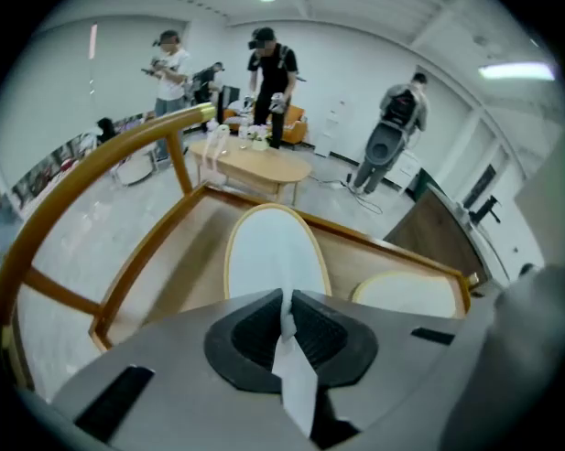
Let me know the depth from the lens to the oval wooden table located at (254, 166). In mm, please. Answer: It's 795 millimeters away.
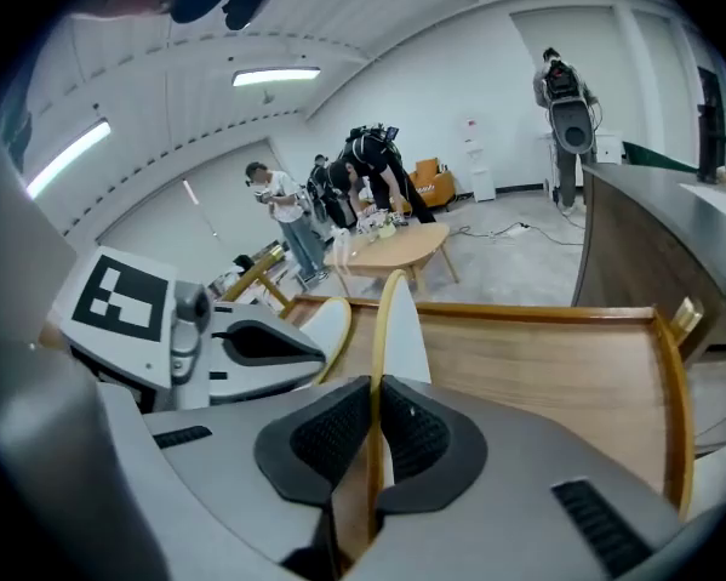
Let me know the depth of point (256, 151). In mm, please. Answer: It's 2629 millimeters away.
